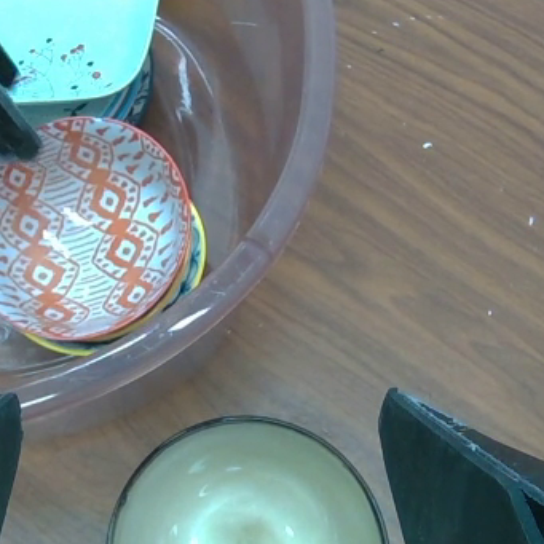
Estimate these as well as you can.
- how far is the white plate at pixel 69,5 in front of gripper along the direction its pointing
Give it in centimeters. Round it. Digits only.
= 33
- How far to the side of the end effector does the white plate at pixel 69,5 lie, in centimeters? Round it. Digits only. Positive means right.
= -9
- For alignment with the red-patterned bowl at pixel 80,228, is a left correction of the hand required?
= Yes.
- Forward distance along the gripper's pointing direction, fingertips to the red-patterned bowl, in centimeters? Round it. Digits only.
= 19
